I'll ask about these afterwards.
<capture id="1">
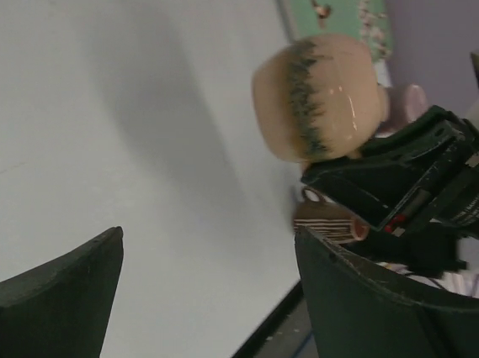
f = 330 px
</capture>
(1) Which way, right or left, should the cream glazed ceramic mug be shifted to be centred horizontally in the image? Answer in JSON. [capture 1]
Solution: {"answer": "left"}
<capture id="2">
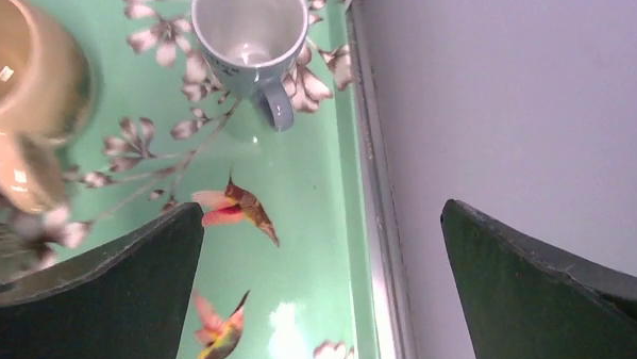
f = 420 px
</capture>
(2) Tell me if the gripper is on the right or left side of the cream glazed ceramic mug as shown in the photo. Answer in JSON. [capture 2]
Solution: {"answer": "right"}
